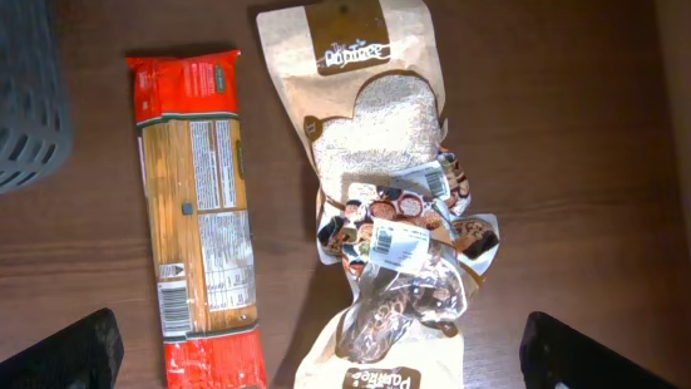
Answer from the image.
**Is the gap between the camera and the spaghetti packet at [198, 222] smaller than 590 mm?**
Yes.

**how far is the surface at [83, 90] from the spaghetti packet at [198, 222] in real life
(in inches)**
6

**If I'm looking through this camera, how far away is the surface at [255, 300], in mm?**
347

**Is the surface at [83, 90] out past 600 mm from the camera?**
No.

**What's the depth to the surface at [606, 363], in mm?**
73

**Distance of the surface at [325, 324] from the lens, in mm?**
381

